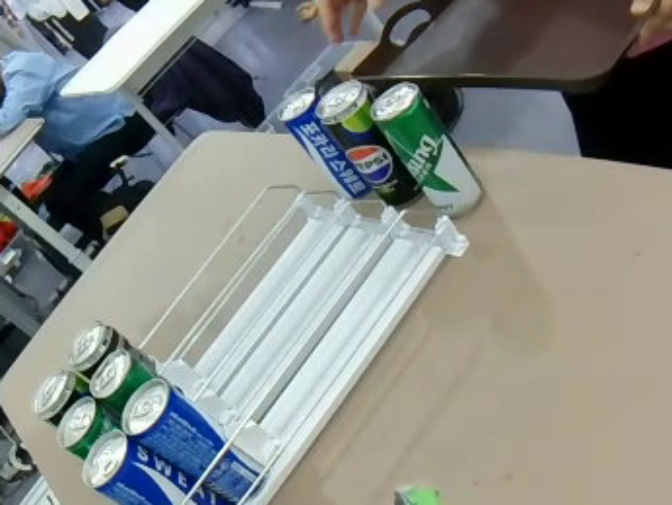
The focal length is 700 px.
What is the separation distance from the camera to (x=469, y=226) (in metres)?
0.676

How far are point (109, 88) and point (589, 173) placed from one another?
1.732 meters

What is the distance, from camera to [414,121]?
0.624 meters

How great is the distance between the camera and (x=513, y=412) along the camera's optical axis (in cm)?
51.0

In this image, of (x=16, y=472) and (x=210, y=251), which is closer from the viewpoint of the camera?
(x=210, y=251)

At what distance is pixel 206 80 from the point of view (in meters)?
2.994

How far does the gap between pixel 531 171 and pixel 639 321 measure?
0.729ft

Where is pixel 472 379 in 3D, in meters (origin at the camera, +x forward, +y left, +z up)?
(0.551, -0.111, -0.100)

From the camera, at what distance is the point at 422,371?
1.929 feet

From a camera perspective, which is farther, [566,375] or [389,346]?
[389,346]

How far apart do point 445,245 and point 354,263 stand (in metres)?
0.109

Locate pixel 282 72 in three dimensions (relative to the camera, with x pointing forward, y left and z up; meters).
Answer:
(3.751, 0.275, 0.985)

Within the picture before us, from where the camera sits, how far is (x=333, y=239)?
778 millimetres

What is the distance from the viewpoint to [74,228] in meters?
3.126

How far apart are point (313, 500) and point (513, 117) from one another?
1989 millimetres

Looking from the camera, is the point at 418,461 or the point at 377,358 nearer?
the point at 418,461

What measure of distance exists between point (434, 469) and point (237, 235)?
0.489m

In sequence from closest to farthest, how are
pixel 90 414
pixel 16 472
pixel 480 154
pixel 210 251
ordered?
pixel 90 414 < pixel 480 154 < pixel 210 251 < pixel 16 472

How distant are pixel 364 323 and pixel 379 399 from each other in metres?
0.089

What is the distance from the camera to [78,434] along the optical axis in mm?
562

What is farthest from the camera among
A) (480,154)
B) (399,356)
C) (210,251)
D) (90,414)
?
(210,251)

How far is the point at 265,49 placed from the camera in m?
4.186

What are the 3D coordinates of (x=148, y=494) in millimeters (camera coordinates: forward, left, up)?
(515, 146, -190)
